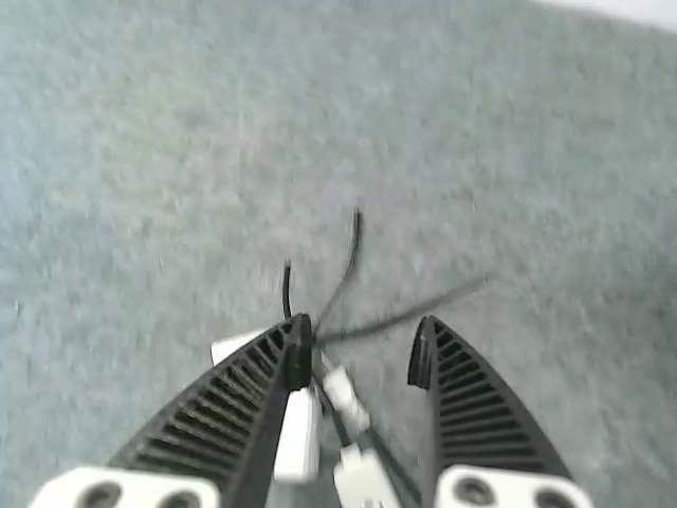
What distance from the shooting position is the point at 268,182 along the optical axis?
36.8 cm

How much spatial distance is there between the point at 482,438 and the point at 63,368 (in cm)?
35.8

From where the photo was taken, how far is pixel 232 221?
36.3 cm

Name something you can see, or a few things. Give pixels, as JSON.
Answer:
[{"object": "thin pale strip", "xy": [635, 7]}]

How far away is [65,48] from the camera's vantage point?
0.443m

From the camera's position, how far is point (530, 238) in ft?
1.058

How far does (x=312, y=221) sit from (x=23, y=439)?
0.856ft

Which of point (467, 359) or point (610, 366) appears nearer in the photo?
point (467, 359)

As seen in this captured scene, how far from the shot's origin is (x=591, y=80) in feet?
1.138

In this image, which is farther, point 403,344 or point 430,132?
point 430,132

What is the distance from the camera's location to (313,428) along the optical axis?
0.938 feet

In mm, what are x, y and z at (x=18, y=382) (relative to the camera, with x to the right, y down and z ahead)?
(-246, 95, 356)

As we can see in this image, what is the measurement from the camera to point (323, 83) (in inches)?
15.19

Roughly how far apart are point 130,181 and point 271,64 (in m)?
0.151

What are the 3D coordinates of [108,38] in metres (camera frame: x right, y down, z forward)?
(-0.220, -0.197, 0.437)

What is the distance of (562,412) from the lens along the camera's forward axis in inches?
11.43

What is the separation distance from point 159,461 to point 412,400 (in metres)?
0.247

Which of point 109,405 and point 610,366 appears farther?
point 109,405
